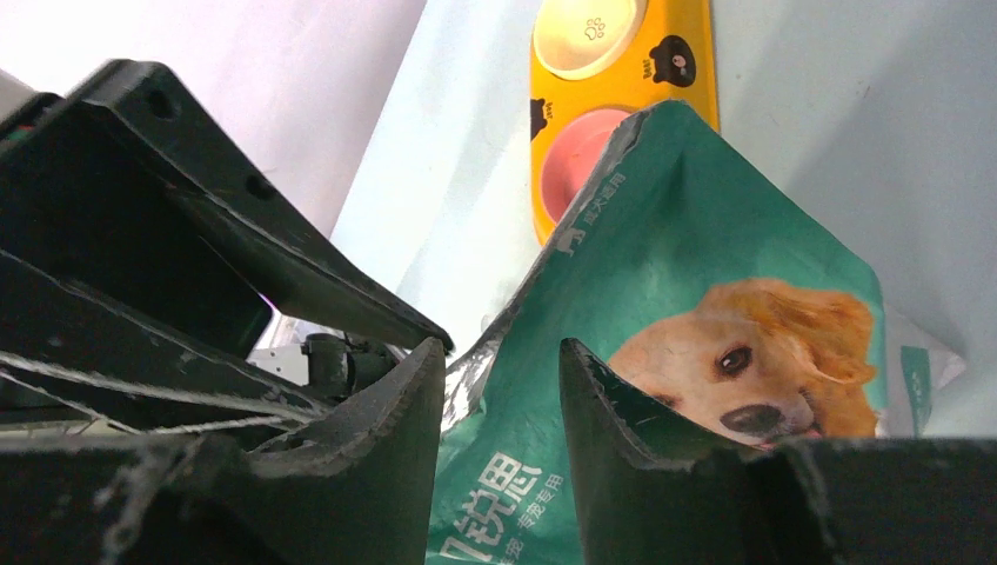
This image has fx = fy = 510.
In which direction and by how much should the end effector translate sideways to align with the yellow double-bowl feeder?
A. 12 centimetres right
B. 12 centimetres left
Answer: A. 12 centimetres right
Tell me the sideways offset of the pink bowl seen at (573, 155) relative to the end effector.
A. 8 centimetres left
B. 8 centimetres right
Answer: B. 8 centimetres right
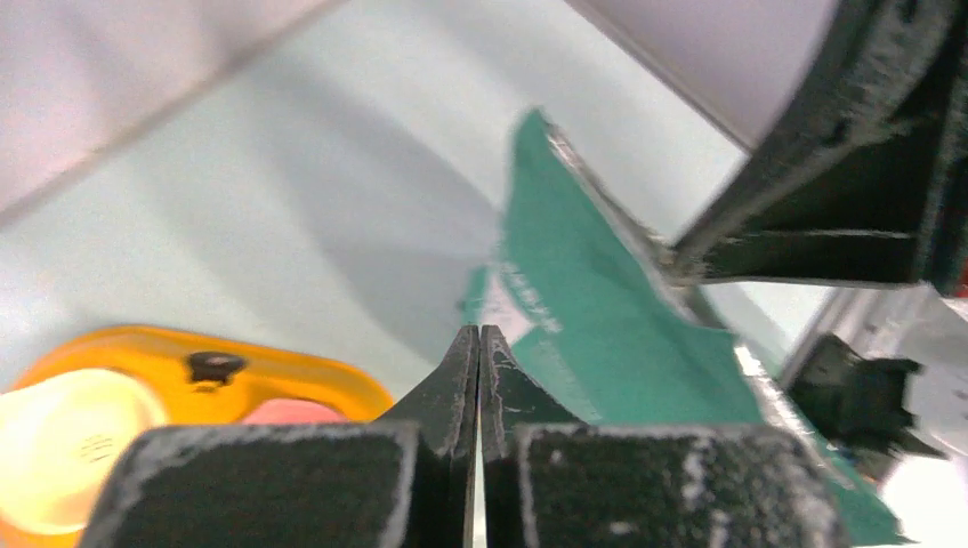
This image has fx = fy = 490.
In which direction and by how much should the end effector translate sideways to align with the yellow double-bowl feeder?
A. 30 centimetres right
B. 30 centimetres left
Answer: B. 30 centimetres left
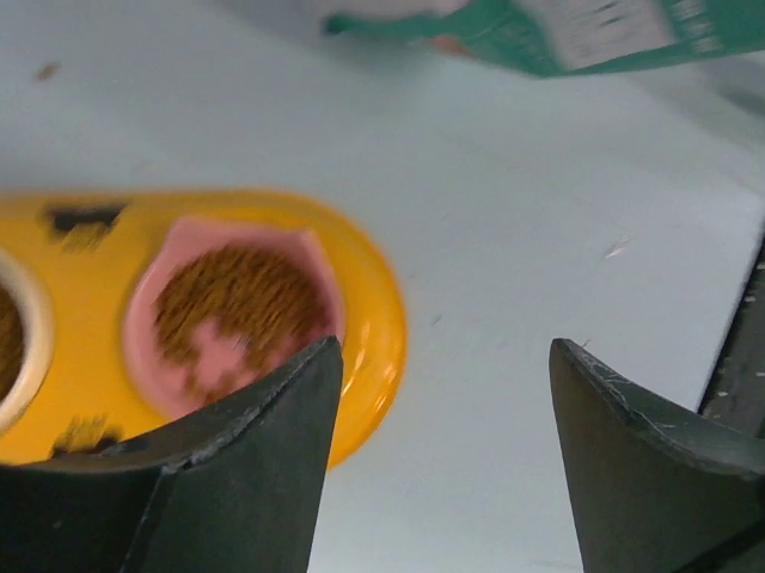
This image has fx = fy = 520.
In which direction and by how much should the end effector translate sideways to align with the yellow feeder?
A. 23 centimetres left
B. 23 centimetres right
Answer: A. 23 centimetres left
